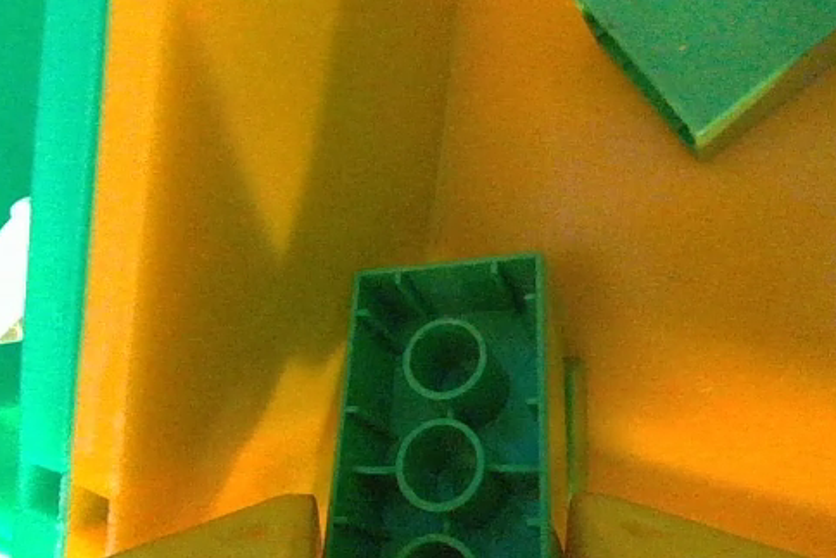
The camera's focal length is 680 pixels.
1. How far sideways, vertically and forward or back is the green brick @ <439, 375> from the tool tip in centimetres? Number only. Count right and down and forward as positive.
(+0.0, -1.3, +1.9)
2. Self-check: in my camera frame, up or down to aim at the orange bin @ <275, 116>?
up
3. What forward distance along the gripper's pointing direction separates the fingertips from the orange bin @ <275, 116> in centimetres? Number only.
2.4
